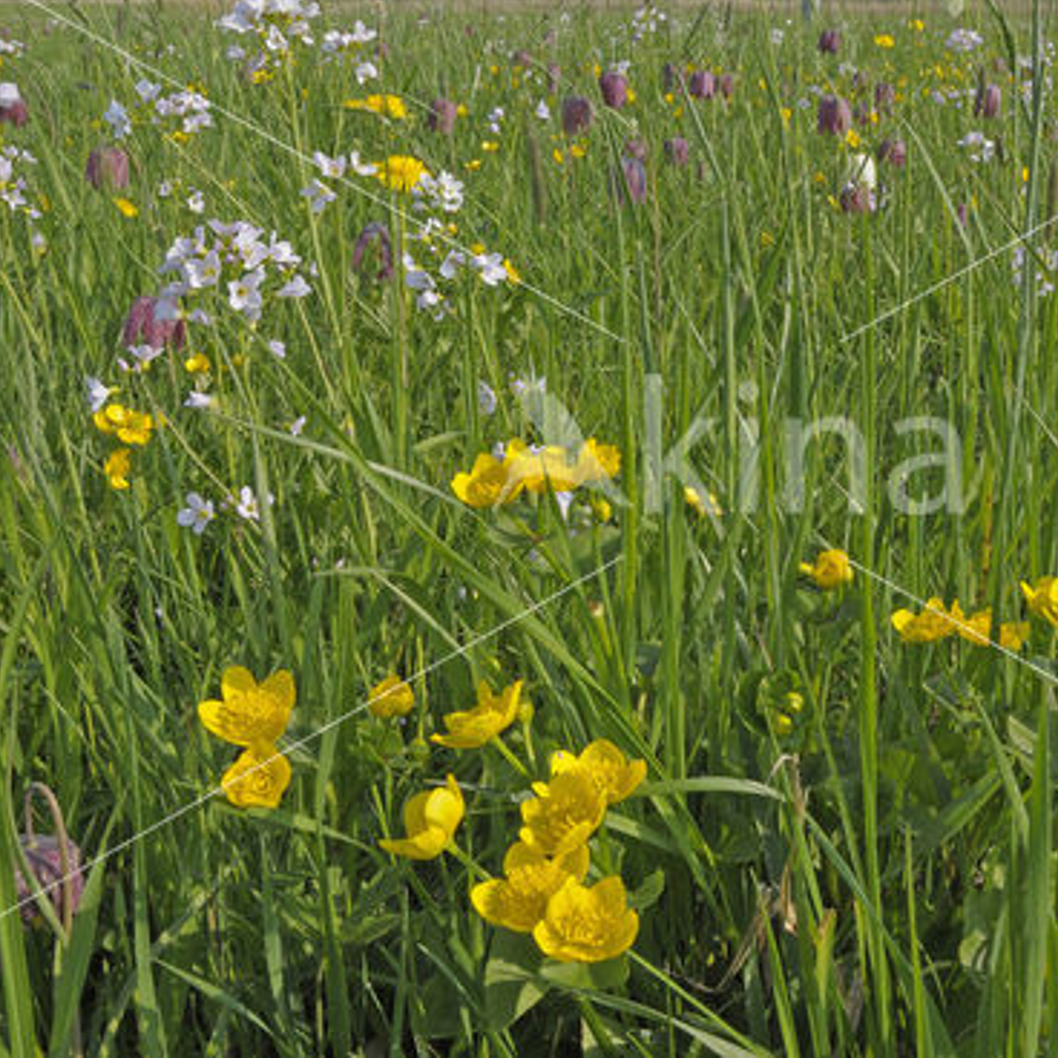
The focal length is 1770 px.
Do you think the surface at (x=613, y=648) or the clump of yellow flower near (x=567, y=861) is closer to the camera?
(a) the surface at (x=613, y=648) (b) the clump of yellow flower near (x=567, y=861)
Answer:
b
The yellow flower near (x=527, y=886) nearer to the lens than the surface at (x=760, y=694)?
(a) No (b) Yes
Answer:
b
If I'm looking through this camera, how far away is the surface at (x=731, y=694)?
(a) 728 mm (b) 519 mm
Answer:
a
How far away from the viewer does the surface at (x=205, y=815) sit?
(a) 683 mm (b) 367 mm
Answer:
a
